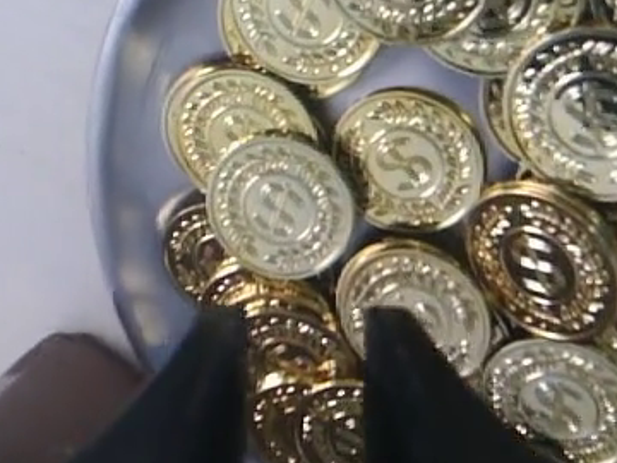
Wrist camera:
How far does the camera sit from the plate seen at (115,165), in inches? The plate seen at (115,165) has a depth from the camera of 7.7 inches.
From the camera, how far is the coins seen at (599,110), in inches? The coins seen at (599,110) sit 6.1 inches from the camera.
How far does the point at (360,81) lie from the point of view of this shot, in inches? Judging by eye, the point at (360,81) is 7.0 inches from the camera.
